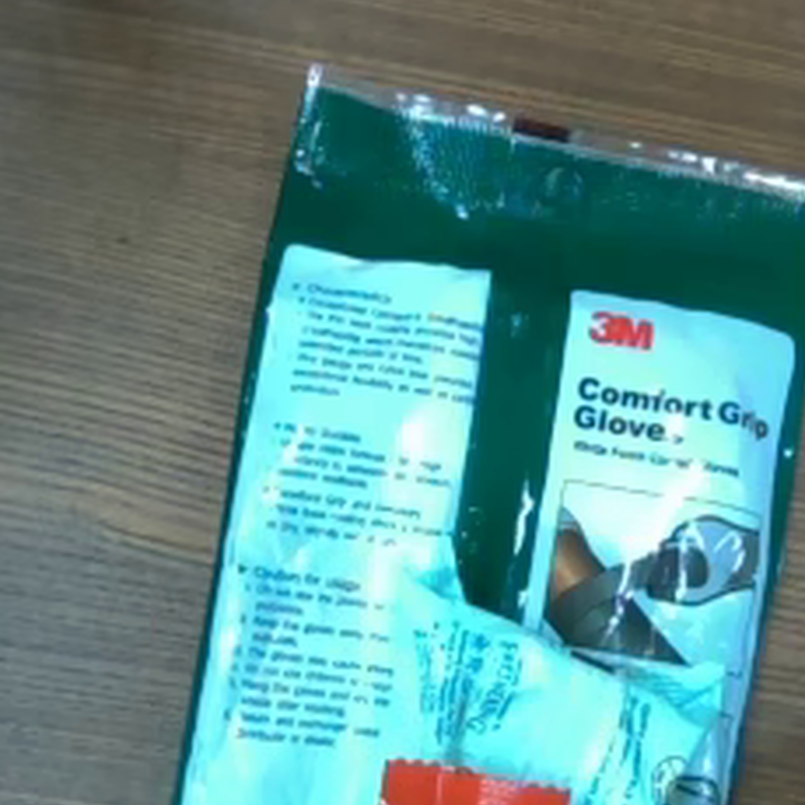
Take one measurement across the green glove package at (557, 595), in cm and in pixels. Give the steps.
Actual size ≈ 12.5 cm
Opposite edges: (224, 538), (756, 629)
Size in the image = √((756 − 224)² + (629 − 538)²) = 540 px
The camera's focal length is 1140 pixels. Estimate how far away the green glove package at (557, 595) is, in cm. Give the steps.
Depth = focal length × actual size / size in the image = 1140 × 12.5 / 540 = 26.4 cm
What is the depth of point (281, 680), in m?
0.25
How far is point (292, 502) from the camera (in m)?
0.26
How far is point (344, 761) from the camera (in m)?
0.25
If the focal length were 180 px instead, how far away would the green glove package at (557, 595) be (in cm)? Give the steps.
Depth = focal length × actual size / size in the image = 180 × 12.5 / 540 = 4.2 cm
